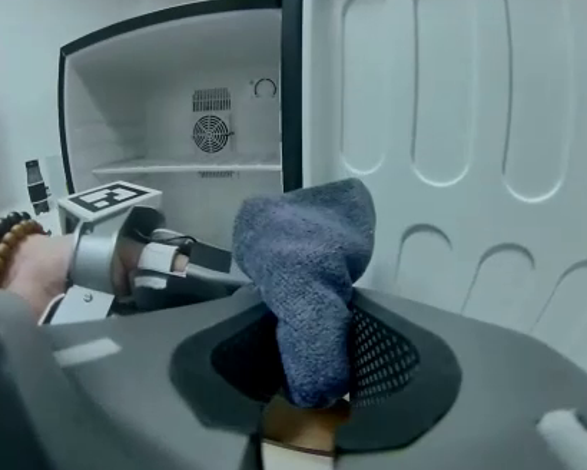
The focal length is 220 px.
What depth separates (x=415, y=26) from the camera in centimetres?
8.4

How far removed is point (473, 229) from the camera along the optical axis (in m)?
0.12

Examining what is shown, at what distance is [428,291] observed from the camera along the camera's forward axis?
158 mm

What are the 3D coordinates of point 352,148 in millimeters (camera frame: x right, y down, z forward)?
(47, -68, 157)

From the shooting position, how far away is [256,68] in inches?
13.99

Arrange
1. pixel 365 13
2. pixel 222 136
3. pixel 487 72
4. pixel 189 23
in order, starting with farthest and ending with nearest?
pixel 222 136 → pixel 189 23 → pixel 365 13 → pixel 487 72

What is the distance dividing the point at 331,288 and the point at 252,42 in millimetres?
353

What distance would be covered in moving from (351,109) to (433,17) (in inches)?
3.52

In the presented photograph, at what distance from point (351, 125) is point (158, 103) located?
1.596 feet

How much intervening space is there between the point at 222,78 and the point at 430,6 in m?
0.43

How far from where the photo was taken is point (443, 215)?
12.7 cm

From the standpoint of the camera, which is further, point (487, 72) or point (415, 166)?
point (415, 166)

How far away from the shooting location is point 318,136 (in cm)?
16.1

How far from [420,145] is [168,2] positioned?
221.5cm

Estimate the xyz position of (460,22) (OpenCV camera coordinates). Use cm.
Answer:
(9.8, -12.2, 6.5)

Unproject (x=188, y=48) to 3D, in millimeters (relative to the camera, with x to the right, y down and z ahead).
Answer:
(-179, -277, 246)

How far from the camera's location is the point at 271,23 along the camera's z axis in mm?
187

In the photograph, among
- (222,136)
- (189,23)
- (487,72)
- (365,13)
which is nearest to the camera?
(487,72)

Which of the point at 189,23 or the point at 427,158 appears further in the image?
the point at 189,23

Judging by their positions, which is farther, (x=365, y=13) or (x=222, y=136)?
(x=222, y=136)

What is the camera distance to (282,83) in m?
0.17

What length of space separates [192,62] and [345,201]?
1.430ft

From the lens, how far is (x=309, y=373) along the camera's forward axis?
0.272ft
